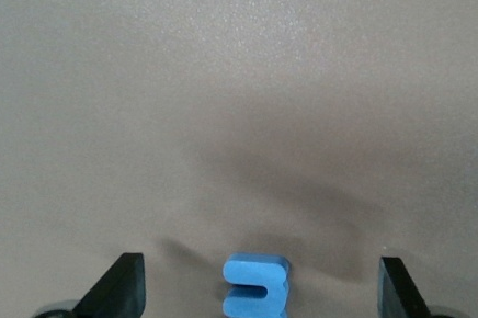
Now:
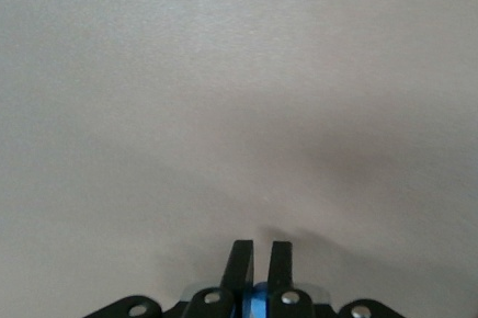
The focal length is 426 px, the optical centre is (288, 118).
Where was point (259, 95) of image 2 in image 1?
[382, 129]
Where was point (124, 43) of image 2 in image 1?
[231, 60]
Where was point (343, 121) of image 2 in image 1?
[477, 163]
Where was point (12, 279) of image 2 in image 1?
hidden
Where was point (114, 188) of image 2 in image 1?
[208, 221]
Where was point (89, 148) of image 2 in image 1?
[182, 175]
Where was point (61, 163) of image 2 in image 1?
[150, 190]
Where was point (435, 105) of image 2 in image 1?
out of view
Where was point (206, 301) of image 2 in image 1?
on the gripper
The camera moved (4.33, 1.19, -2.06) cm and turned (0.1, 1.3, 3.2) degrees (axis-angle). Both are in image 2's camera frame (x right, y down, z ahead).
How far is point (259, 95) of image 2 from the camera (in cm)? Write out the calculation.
Match in image 1: (382, 129)
Lens distortion: small
Corrected for the turn = (382, 129) rotated by (-0.1, -1.3, -3.2) degrees = (372, 125)
Disparity in x = 372 - 259 = 113 px
Pixels from centre = 372 - 288 = 84 px
Depth = (focal length * move right - pixels from centre * move ahead) / disparity = (426 * 4.33 - 84 * (-2.06)) / 113 = (1844.58 - (-173.04)) / 113 = 2017.62 / 113 = 17.9 cm
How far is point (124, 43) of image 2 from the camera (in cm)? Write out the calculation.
Match in image 1: (231, 60)
Lens distortion: small
Corrected for the turn = (231, 60) rotated by (-0.1, -1.3, -3.2) degrees = (218, 64)
Disparity in x = 218 - 124 = 94 px
Pixels from centre = 218 - 288 = -70 px
Depth = (focal length * move right - pixels from centre * move ahead) / disparity = (426 * 4.33 - (-70) * (-2.06)) / 94 = (1844.58 - 144.2) / 94 = 1700.38 / 94 = 18.1 cm
